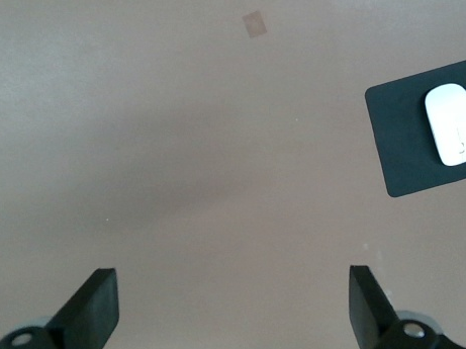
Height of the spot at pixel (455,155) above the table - 0.6 inches.
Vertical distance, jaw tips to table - 14.7 inches.
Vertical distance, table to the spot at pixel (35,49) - 0.0 inches.
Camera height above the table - 20.5 inches.
